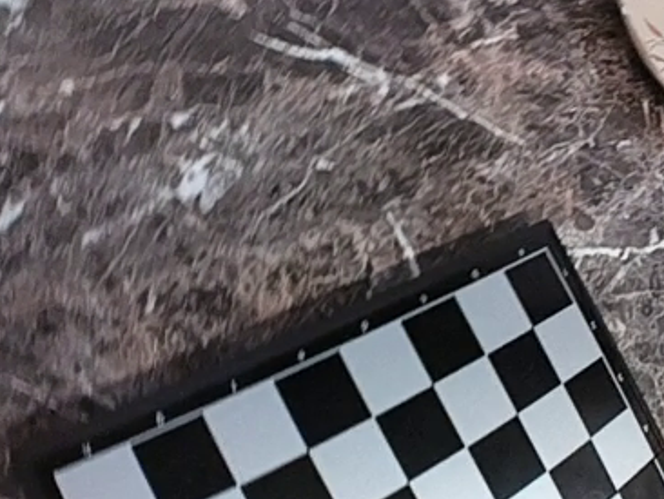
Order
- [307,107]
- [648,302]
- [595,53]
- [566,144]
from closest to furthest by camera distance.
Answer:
[307,107] → [648,302] → [566,144] → [595,53]

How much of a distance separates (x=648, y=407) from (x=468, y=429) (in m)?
0.13

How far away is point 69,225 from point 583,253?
0.27 meters

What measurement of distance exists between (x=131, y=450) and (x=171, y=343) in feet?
0.17

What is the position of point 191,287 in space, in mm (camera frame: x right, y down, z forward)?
(-62, 17, 270)

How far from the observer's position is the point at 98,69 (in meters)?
0.29

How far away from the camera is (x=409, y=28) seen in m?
0.36

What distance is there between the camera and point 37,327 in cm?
24.4

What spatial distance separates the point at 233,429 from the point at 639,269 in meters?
0.26

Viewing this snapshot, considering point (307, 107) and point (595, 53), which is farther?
point (595, 53)

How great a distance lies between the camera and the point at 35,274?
0.823 feet

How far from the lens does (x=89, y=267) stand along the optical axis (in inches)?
10.21

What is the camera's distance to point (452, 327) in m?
0.28

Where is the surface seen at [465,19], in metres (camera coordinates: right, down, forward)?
(0.084, -0.150, 0.380)

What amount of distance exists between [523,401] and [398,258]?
0.300 ft

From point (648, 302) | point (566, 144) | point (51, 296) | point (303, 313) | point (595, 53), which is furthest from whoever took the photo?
point (595, 53)

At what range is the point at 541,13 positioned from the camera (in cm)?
40.7

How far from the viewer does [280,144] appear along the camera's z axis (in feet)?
1.01

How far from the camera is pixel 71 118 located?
0.28 m

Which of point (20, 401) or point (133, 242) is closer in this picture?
point (20, 401)

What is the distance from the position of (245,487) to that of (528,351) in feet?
0.48

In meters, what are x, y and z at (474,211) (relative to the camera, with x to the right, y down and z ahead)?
(0.076, -0.020, 0.326)

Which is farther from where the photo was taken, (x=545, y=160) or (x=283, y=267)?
(x=545, y=160)
